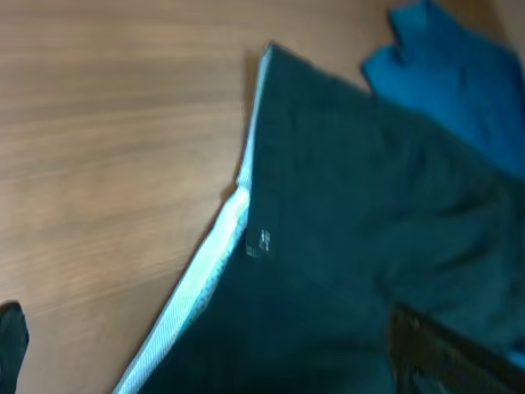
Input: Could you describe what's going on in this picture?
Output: A dark green piece of cloth with a pale blue edge lies on a wooden surface with a light brown grain. Some brighter blue fabric is bunched up behind it, and dark gripper parts poke in at the lower edges. The view is close up and a bit blurry.
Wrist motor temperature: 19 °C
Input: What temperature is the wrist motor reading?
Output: The wrist motor is reading 19 °C.
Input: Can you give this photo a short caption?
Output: Dark cloth on a wooden surface
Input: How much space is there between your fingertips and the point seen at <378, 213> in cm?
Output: Roughly 40.8 cm
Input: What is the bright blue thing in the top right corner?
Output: A crumpled piece of blue fabric
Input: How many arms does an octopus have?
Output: An octopus has eight arms.
